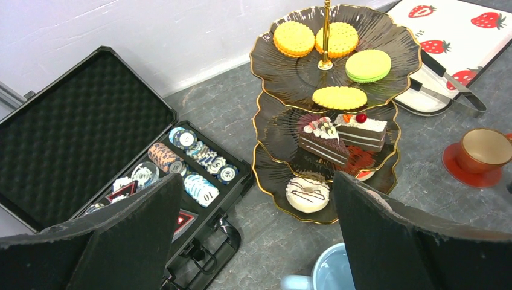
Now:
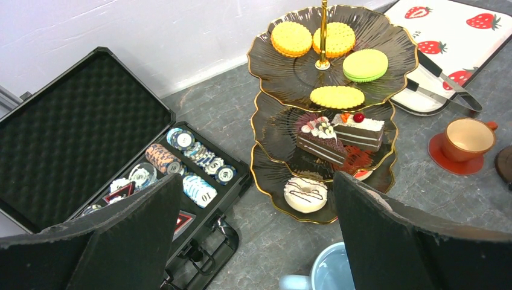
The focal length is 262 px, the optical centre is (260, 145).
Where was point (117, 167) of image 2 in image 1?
[120, 165]
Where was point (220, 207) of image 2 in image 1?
[222, 206]
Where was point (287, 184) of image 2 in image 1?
[289, 184]
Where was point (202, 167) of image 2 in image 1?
[204, 166]
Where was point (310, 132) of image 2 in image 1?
[312, 132]
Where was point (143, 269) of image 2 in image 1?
on the gripper
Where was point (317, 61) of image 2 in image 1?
[320, 62]
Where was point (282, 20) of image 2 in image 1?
[285, 20]
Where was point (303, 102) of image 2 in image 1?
[305, 103]
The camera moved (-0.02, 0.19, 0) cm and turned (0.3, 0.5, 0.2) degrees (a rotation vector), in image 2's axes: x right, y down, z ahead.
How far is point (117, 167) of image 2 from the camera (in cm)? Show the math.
Match in image 1: (120, 165)
Lens distortion: small
Corrected for the turn = (120, 165) rotated by (-0.3, -0.5, -0.2) degrees = (117, 167)
Parallax in x = 117 - 117 = 0 px, too small to triangulate
Depth ≈ 52.4 cm
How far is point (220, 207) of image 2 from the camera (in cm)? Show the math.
Match in image 1: (222, 206)
Lens distortion: small
Corrected for the turn = (222, 206) rotated by (-0.3, -0.5, -0.2) degrees = (220, 208)
Parallax in y = 208 - 207 = 1 px, too small to triangulate
Depth ≈ 43.8 cm
